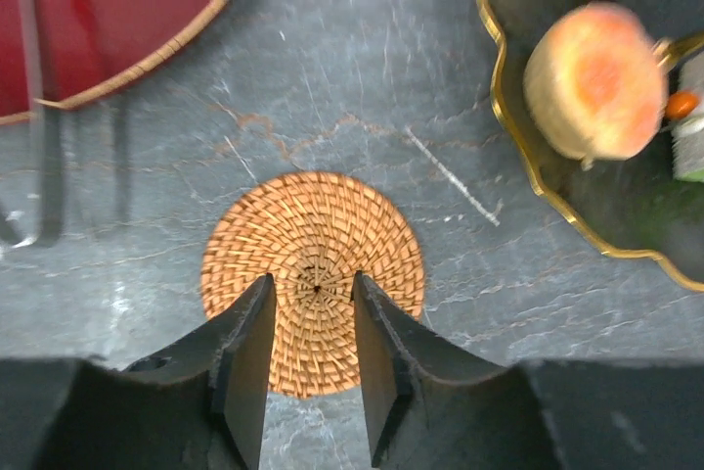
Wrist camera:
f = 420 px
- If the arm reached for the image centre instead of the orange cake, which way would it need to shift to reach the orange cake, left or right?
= right
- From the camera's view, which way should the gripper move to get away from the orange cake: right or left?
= left
